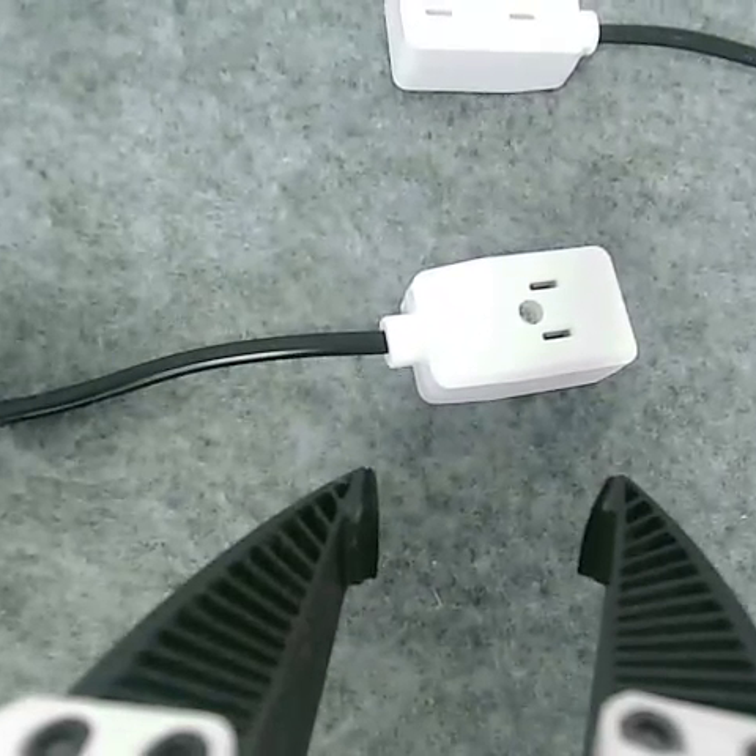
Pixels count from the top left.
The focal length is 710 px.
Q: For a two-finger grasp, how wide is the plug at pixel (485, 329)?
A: About 32 millimetres.
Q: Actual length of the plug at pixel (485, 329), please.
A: Around 56 millimetres, longest side.
